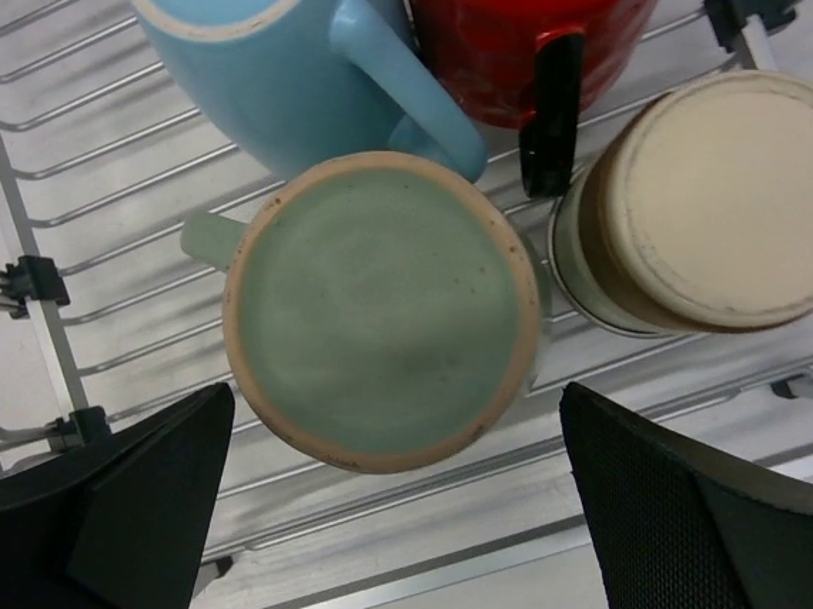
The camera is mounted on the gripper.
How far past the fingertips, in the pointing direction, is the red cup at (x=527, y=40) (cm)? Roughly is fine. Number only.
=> 8
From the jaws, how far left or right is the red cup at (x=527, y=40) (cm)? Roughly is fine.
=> right by 4
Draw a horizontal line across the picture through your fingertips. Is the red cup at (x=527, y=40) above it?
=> yes
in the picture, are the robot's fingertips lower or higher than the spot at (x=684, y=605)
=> higher
